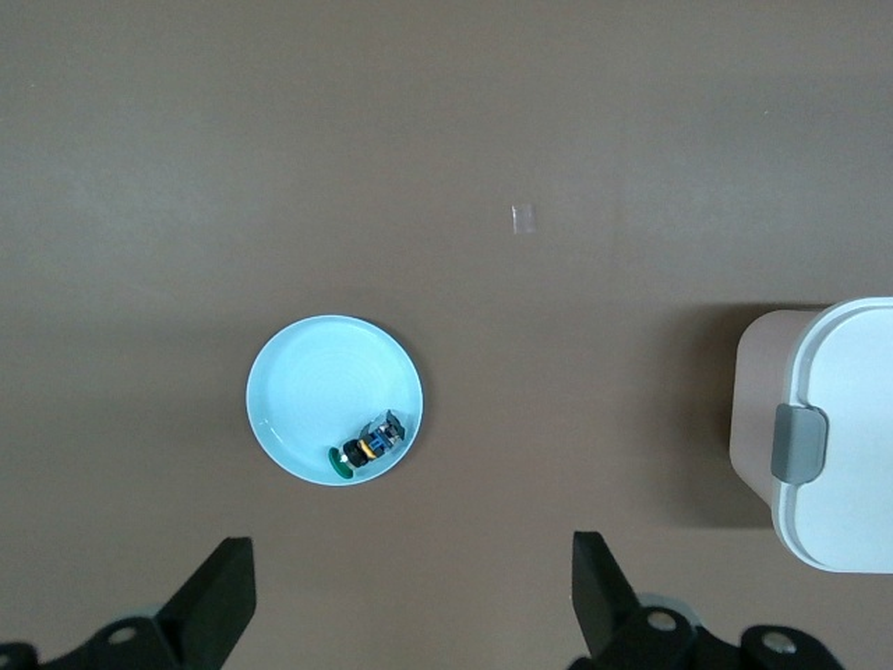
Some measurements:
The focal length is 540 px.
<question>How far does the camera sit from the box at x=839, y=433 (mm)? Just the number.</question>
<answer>433</answer>
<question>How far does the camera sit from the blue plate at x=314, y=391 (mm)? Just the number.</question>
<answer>581</answer>
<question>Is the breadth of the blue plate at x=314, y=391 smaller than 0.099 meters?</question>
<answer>no</answer>
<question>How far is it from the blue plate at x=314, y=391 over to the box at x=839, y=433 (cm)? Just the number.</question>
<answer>48.4</answer>
